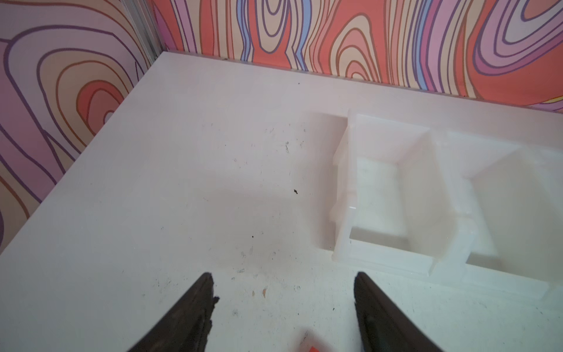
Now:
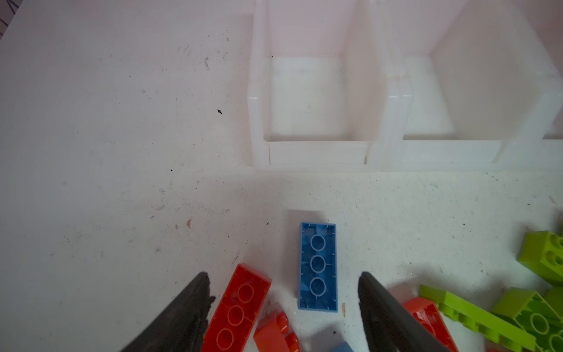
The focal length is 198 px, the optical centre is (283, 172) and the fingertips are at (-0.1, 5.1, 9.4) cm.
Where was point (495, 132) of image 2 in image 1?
[541, 272]
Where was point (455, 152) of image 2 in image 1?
[508, 284]
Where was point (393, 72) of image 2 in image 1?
[460, 209]
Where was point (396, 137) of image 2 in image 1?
[460, 261]
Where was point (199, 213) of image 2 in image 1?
[273, 284]
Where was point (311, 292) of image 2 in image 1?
out of view
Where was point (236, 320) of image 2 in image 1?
out of view
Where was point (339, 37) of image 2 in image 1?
[401, 153]
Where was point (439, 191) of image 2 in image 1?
[488, 311]
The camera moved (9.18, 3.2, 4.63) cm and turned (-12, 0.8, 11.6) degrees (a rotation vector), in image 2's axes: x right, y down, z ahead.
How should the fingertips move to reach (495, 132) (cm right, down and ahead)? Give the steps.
Match in image 1: (541, 272)
Lens distortion: small, but non-square pixels can throw off triangulation
Depth ≈ 17.7 cm
Right of the camera ≈ 19.1 cm
Down from the camera ≈ -3.3 cm
From the fingertips = (right, down, depth) − fingertips = (19.1, -3.3, 17.7) − (-0.1, 5.1, 9.4) = (19.2, -8.4, 8.3) cm
Would closing now pinch that exact spot? no
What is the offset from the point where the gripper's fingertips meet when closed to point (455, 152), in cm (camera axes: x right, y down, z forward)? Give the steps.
Match in image 1: (508, 284)
Lens distortion: small
Without the rotation = (508, 284) rotated by (12, -0.8, -11.6) degrees = (500, 192)
Shift in x = 500 − 455 = 45 px
Pixels from centre = 500 − 283 = 217 px
Depth = (focal length × move right − pixels from centre × move ahead) / shift = (198 × 9.18 − 217 × 4.63) / 45 = (1817.64 − 1004.71) / 45 = 812.93 / 45 = 18.1 cm
Right of the camera ≈ 15.8 cm
Down from the camera ≈ -1.7 cm
From the fingertips = (right, down, depth) − fingertips = (15.8, -1.7, 18.1) − (-0.1, 5.1, 9.4) = (15.9, -6.8, 8.7) cm
Would closing now pinch that exact spot? no
